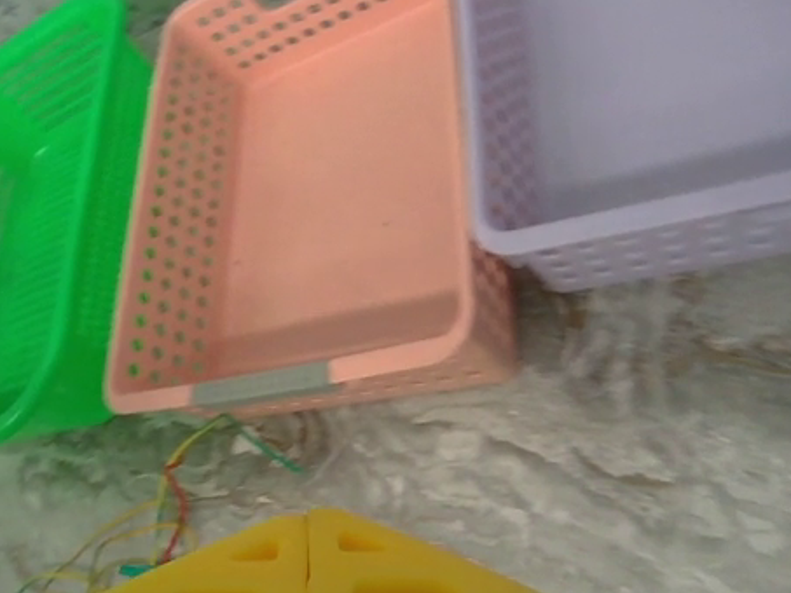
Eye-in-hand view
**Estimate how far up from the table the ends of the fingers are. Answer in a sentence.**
The fingertips are 0.234 metres off the table.

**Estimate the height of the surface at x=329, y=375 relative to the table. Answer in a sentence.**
Relative to the table, the height of the surface at x=329, y=375 is 0.082 metres.

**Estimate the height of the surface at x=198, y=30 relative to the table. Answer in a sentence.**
The surface at x=198, y=30 is 0.063 metres above the table.

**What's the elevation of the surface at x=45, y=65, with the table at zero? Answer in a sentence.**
Relative to the table, the height of the surface at x=45, y=65 is 0.066 metres.

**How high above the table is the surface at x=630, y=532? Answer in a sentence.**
Relative to the table, the height of the surface at x=630, y=532 is 0.000 metres.

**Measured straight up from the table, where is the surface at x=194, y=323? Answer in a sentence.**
Measured up from the table, the surface at x=194, y=323 is at 0.027 metres.

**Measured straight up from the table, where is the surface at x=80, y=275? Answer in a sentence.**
The surface at x=80, y=275 is 0.088 metres above the table.

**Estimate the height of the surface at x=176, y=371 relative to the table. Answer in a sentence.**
Relative to the table, the height of the surface at x=176, y=371 is 0.038 metres.

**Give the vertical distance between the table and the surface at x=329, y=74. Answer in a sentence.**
Measured up from the table, the surface at x=329, y=74 is at 0.000 metres.

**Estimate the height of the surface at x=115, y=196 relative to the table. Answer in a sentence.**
Measured up from the table, the surface at x=115, y=196 is at 0.064 metres.

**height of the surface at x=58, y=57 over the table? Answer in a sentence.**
Measured up from the table, the surface at x=58, y=57 is at 0.066 metres.

